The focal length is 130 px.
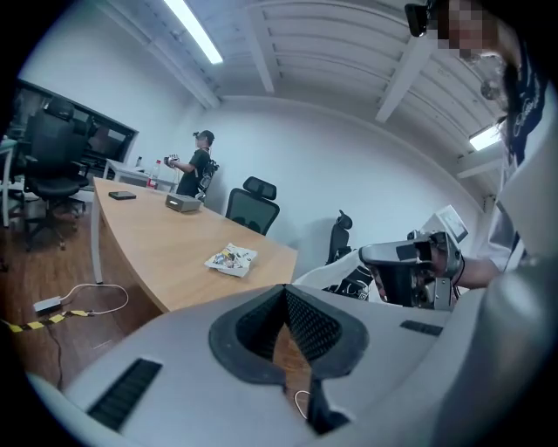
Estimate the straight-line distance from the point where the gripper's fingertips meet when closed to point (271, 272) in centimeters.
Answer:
36.8

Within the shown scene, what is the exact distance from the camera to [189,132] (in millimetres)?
1982

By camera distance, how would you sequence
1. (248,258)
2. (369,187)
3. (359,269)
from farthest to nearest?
1. (369,187)
2. (359,269)
3. (248,258)

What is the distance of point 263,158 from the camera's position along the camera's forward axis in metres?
1.783

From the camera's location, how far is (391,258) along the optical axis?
0.139 metres

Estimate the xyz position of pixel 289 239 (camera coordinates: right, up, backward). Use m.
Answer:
(0.103, -0.235, -1.715)

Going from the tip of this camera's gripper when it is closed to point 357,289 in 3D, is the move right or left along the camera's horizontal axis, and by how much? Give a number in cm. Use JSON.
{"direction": "right", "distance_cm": 74.2}

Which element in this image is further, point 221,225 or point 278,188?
point 278,188

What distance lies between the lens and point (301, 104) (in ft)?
5.284

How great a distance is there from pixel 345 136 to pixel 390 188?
95.2 centimetres

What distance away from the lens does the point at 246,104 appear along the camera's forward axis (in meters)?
1.849

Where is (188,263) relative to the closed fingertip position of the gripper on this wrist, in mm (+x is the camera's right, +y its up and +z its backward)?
(-248, -55, -184)

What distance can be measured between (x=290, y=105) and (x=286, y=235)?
6.698ft

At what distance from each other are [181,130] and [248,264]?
3069 mm

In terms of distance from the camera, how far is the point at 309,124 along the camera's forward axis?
1.655 meters

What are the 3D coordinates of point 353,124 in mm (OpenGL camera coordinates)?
(1066, 1438, -1537)

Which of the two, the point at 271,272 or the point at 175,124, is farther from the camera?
the point at 175,124

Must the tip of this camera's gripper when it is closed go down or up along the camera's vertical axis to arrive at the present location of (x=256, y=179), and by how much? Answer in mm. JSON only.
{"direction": "up", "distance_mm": 502}

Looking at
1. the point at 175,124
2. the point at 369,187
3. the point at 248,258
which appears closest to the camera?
the point at 248,258

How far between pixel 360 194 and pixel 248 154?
169.2cm

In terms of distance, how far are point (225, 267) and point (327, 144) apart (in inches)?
75.89

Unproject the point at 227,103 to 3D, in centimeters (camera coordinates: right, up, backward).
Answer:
(-104.3, 228.6, -192.6)

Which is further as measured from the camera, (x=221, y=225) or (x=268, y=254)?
(x=221, y=225)

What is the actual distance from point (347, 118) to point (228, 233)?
2.167 meters

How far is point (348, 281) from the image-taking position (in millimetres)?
1059

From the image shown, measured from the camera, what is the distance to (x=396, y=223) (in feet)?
4.874

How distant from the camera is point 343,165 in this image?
5.214ft
